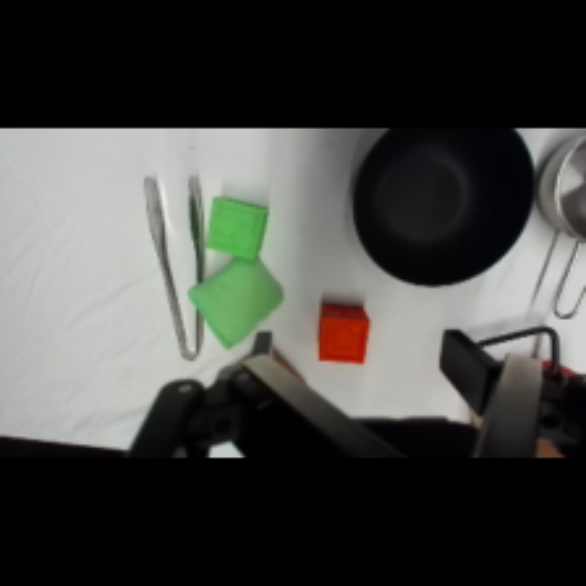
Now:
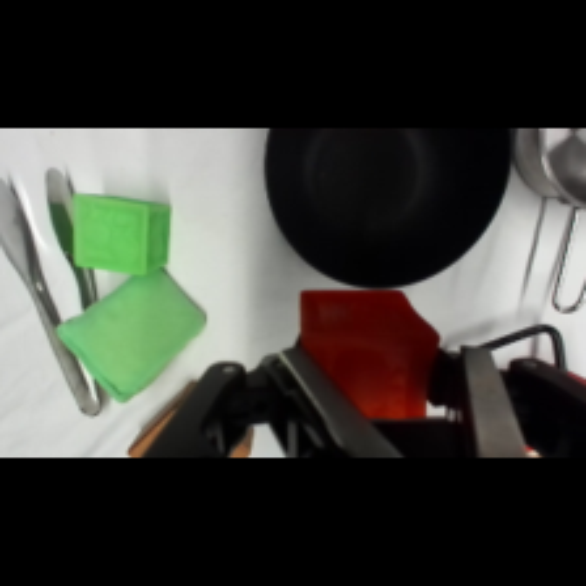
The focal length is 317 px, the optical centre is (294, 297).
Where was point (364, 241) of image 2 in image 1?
[412, 249]
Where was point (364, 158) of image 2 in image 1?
[421, 186]
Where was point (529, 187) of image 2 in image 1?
[546, 220]
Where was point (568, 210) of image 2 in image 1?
[574, 242]
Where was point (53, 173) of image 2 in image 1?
[192, 179]
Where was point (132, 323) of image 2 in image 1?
[236, 293]
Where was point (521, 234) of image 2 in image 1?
[536, 255]
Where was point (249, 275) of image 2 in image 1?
[320, 267]
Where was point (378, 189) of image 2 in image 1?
[428, 211]
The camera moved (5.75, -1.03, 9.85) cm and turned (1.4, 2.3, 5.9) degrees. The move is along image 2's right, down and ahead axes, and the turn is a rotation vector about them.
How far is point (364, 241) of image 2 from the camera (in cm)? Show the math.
Same point in image 1: (412, 249)
Lens distortion: small
Without the rotation = (412, 249) rotated by (-1.4, -2.3, -5.9) degrees = (392, 246)
Parallax in x = 392 - 364 = 28 px
Pixels from centre = 392 - 294 = 98 px
Depth = (focal length * move right - pixels from centre * move ahead) / parallax = (317 * 5.75 - 98 * 9.85) / 28 = (1822.75 - 965.3) / 28 = 857.45 / 28 = 30.6 cm
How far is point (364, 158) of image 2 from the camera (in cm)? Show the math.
Same point in image 1: (421, 186)
Lens distortion: small
Without the rotation = (421, 186) rotated by (-1.4, -2.3, -5.9) degrees = (394, 185)
Parallax in x = 394 - 364 = 30 px
Pixels from centre = 394 - 294 = 100 px
Depth = (focal length * move right - pixels from centre * move ahead) / parallax = (317 * 5.75 - 100 * 9.85) / 30 = (1822.75 - 985) / 30 = 837.75 / 30 = 27.9 cm
